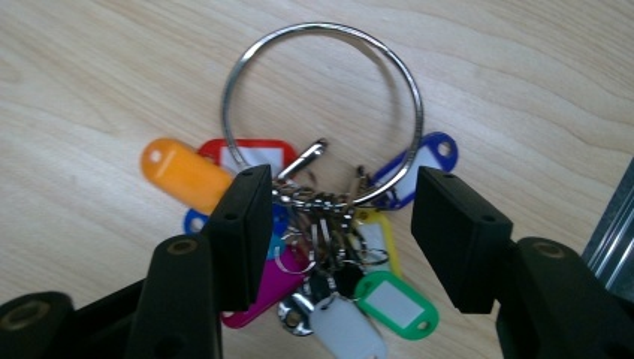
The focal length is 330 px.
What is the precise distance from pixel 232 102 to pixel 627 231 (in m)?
0.205

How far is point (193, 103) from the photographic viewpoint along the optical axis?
0.151 m

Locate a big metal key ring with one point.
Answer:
[322, 24]

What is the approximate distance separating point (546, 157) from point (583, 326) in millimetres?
135

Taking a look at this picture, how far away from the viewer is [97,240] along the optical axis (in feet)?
0.497

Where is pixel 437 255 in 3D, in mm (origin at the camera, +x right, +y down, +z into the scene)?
(34, 21, 90)

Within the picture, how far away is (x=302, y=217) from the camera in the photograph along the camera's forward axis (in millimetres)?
137

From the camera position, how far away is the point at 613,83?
0.524 ft

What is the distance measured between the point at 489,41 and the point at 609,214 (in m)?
0.105

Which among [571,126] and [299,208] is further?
[571,126]

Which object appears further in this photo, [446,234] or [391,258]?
[391,258]

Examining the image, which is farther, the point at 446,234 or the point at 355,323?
the point at 355,323

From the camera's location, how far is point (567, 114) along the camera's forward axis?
0.159 meters

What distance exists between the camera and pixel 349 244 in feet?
0.457

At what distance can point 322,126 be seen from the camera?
15.4cm

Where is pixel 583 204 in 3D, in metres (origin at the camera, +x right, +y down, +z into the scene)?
(0.134, 0.012, 0.161)

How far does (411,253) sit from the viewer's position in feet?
0.517

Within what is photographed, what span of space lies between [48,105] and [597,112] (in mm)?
263
